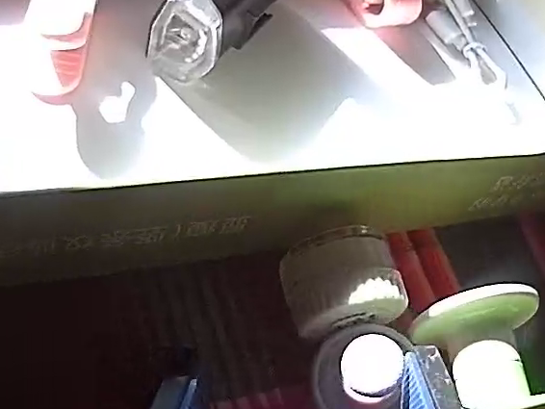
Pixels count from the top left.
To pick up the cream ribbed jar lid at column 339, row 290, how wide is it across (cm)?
2.6
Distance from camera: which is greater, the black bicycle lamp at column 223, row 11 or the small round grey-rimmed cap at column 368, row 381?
black bicycle lamp
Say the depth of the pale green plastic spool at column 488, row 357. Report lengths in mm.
129
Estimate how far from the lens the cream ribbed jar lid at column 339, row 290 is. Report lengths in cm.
12.6
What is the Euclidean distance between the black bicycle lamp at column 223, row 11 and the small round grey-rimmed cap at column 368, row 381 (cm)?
10.7
